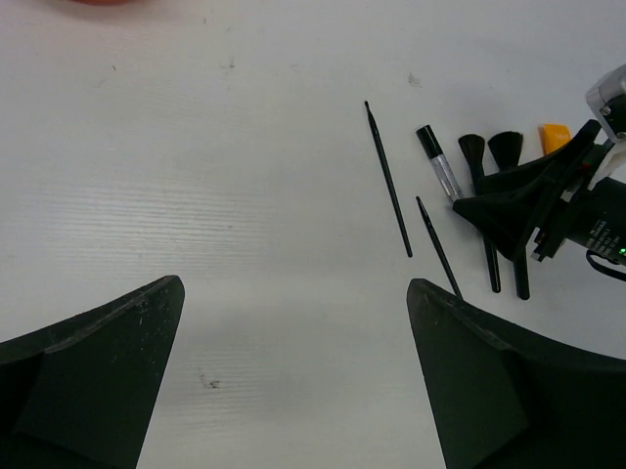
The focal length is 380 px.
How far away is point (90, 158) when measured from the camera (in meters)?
0.29

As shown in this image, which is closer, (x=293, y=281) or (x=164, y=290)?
(x=164, y=290)

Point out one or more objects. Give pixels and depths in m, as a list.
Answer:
- pencils [387,181]: 0.379 m

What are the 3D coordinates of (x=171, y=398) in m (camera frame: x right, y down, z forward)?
(-0.108, 0.124, 0.298)

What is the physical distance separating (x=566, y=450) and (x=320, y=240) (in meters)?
0.29

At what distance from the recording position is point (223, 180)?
0.33 m

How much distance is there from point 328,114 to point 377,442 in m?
0.31

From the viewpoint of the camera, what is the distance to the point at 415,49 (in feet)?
1.34

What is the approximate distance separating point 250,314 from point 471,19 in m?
0.41

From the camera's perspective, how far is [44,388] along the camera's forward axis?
7.3cm

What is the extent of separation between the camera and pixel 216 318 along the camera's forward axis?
0.31m

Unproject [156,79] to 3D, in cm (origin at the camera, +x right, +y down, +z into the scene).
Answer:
(-12.7, -13.4, 31.5)

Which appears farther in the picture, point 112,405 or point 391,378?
point 391,378

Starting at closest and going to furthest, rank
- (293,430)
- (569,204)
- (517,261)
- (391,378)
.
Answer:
(569,204)
(293,430)
(391,378)
(517,261)

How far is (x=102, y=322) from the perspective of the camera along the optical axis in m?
0.10

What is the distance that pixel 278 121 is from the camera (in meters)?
0.35

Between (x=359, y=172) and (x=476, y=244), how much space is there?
6.12 inches

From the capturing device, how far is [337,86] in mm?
371
